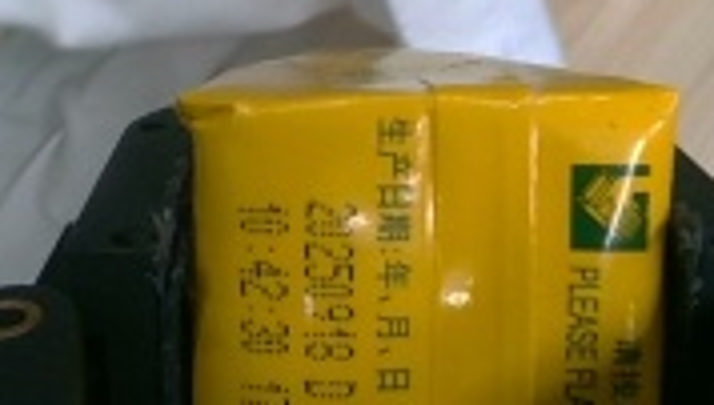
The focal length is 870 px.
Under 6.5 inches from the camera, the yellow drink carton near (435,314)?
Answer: yes
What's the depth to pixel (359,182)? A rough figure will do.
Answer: 3 inches
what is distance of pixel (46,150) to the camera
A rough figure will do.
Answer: 11 inches
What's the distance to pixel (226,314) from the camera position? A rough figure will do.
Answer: 3 inches
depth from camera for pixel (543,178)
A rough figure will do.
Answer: 3 inches
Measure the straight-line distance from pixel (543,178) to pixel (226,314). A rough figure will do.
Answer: 1 inch
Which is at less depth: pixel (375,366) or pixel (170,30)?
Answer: pixel (375,366)
